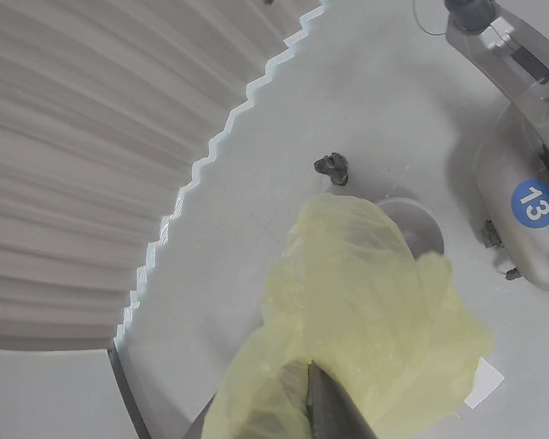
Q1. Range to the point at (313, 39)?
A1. about 1.22 m

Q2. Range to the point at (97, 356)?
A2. about 1.54 m

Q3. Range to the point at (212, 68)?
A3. about 1.14 m

